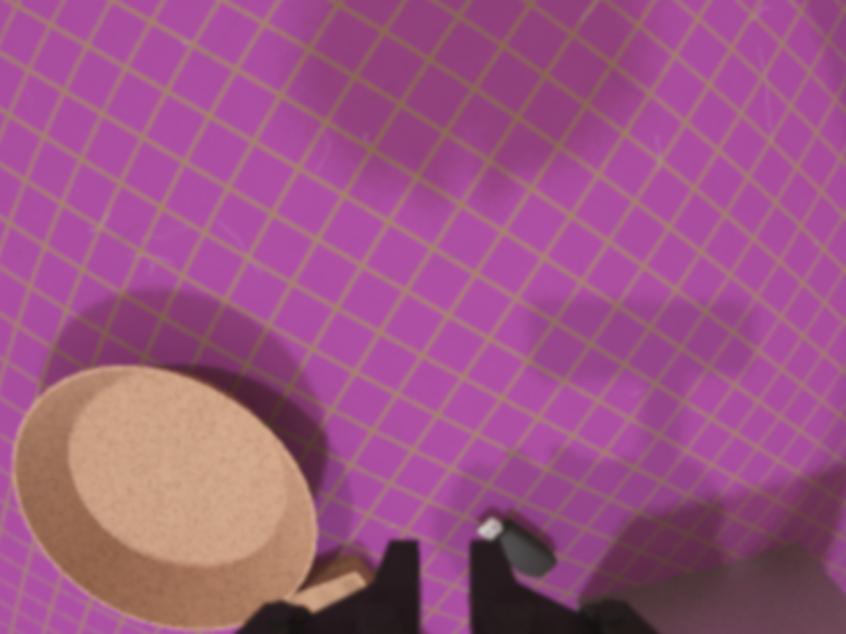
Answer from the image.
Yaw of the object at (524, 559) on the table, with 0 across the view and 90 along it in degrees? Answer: approximately 44 degrees
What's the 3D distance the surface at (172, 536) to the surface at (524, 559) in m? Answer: approximately 0.129 m
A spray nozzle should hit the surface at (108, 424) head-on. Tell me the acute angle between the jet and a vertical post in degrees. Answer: approximately 0 degrees
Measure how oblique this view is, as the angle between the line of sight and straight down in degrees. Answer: approximately 19 degrees
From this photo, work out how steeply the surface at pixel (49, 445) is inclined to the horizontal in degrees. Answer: approximately 64 degrees
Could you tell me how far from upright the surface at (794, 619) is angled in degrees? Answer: approximately 0 degrees
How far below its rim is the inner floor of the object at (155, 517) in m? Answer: approximately 0.022 m
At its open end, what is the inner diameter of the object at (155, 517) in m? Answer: approximately 0.101 m
